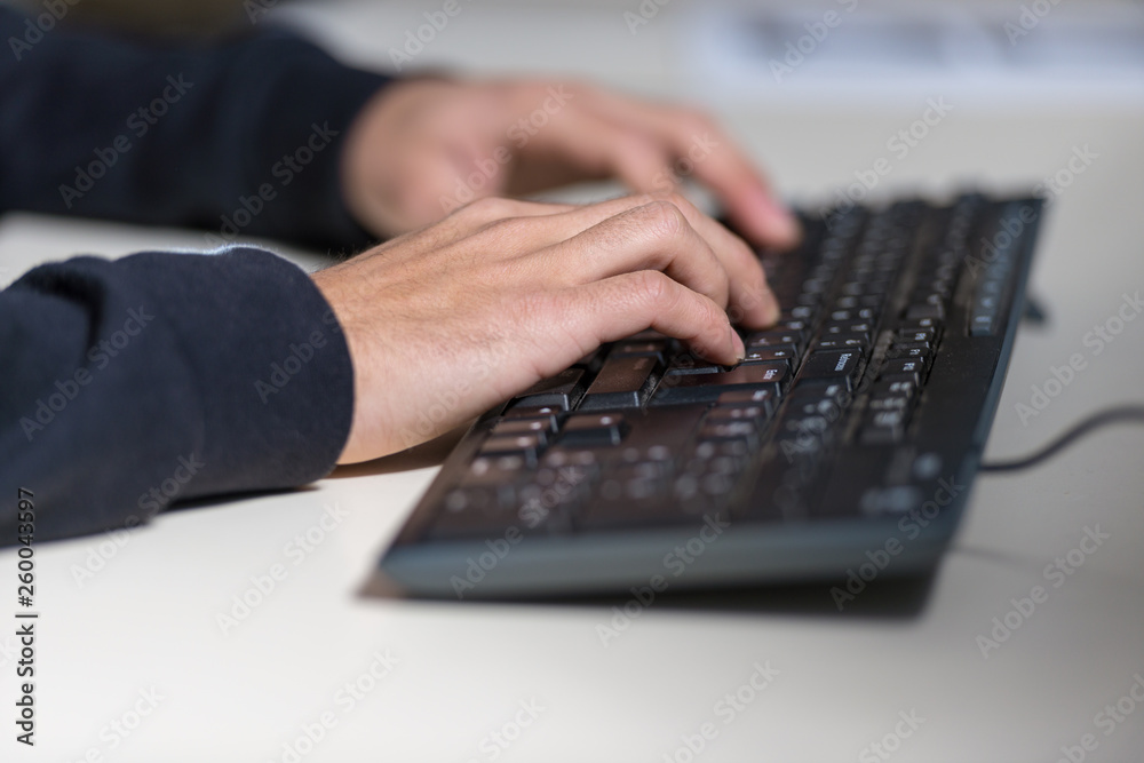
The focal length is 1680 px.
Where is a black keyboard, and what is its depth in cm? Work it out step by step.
Location: (753, 428)
Edge pixels: (391, 588), (1023, 295)
Span in pixels = √((1023 - 391)² + (588 - 295)²) = 697 px
Real span ≈ 21.0 cm
Depth = focal length · real span / span in pixels = 1680 · 21.0 / 697 = 50.6 cm
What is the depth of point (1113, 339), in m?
0.66
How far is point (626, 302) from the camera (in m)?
0.57
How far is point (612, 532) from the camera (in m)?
0.47
